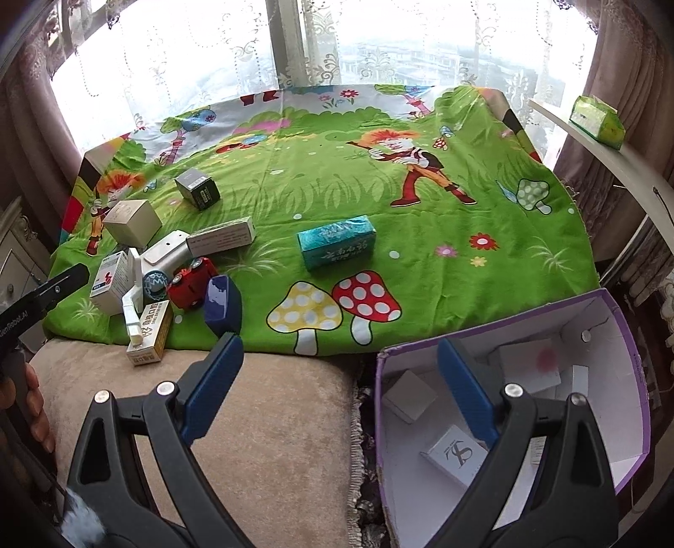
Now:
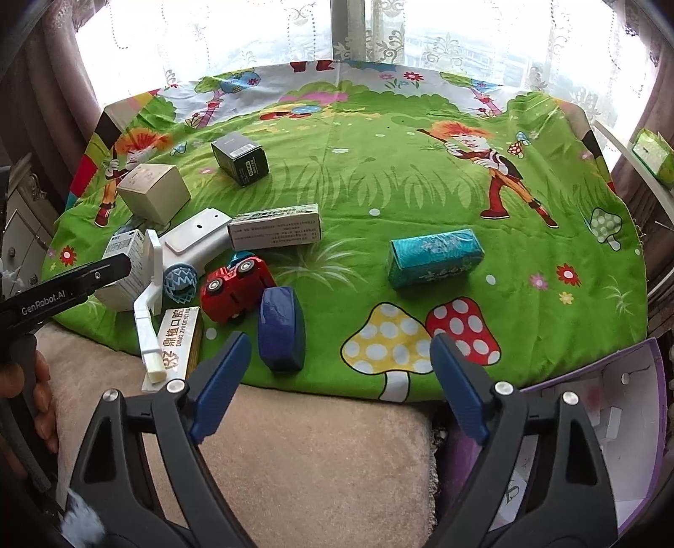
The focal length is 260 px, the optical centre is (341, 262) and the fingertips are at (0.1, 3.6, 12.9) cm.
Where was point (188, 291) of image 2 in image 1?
[162, 292]
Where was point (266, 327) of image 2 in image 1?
[210, 305]
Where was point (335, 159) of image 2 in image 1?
[272, 180]
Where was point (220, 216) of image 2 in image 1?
[183, 235]
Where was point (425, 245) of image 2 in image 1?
[322, 232]
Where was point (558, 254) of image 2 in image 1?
[472, 226]
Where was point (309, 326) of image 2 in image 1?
[245, 304]
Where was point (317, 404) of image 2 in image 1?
[247, 358]
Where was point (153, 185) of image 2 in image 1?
[131, 216]
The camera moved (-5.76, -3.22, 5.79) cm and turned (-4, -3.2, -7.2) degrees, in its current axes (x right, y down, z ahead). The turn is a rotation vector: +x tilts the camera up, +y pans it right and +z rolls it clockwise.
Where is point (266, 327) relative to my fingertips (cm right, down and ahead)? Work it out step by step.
In image 1: (210, 305)
Lens distortion: large, but it mostly cancels out here
Corrected for the turn = (210, 305) rotated by (4, 3.2, 7.2) degrees = (225, 270)
Shift in y = 270 - 327 = -57 px
Pixels from centre = 270 - 262 = 8 px
Depth = (focal length * move down - pixels from centre * move ahead) / shift = (260 * (-3.22) - 8 * 5.79) / (-57) = (-837.2 - 46.32) / (-57) = -883.52 / (-57) = 15.5 cm
Right of the camera ~ -4.7 cm
Down from the camera ~ 4.1 cm
From the fingertips = (right, down, depth) - fingertips = (-4.7, 4.1, 15.5) - (0.1, 3.6, 12.9) = (-4.8, 0.5, 2.6) cm
Between the fingers? no
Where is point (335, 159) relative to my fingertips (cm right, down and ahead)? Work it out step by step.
In image 1: (272, 180)
Lens distortion: too large to triangulate
Estimated depth ~ 30.1 cm
Right of the camera ~ -0.7 cm
Down from the camera ~ -12.5 cm
From the fingertips = (right, down, depth) - fingertips = (-0.7, -12.5, 30.1) - (0.1, 3.6, 12.9) = (-0.8, -16.1, 17.2) cm
Between the fingers? no
